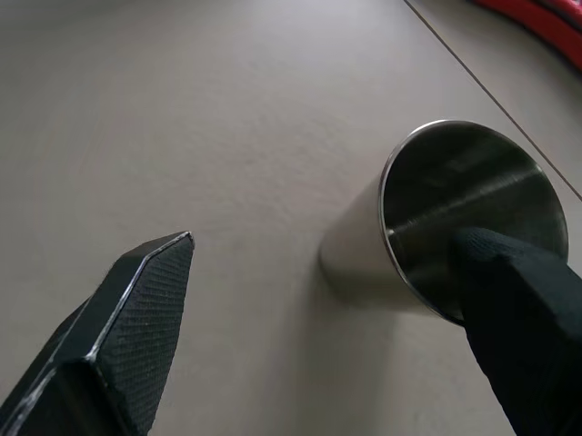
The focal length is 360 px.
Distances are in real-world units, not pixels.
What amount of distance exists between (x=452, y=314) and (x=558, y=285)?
3.4cm

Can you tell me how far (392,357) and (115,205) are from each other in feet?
0.446

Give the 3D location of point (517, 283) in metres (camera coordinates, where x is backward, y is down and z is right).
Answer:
(-0.066, 0.012, 0.043)

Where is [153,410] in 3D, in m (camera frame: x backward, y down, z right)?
(-0.071, 0.038, -0.027)

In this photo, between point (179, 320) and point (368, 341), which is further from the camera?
point (368, 341)

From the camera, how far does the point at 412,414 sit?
148mm

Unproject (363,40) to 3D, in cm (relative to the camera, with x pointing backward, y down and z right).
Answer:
(-21.2, -10.7, 4.5)

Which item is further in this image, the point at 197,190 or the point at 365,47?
the point at 365,47

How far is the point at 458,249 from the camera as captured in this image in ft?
0.289

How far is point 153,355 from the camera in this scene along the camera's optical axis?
72 millimetres

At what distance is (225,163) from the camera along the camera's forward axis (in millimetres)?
170

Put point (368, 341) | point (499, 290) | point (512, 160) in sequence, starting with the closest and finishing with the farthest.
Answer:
point (499, 290)
point (512, 160)
point (368, 341)

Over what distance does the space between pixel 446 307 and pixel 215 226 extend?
0.099m

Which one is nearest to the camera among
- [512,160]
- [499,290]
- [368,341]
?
[499,290]

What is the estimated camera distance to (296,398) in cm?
14.1

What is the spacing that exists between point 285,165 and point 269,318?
2.87 inches

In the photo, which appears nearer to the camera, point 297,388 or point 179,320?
point 179,320

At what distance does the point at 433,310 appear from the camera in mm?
86

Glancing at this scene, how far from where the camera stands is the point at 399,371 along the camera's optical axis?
0.504 feet

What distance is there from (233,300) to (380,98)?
5.37 inches

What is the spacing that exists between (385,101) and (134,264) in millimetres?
173

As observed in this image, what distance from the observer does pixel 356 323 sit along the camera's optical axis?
15.8 centimetres

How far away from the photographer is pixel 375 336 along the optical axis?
0.157 meters
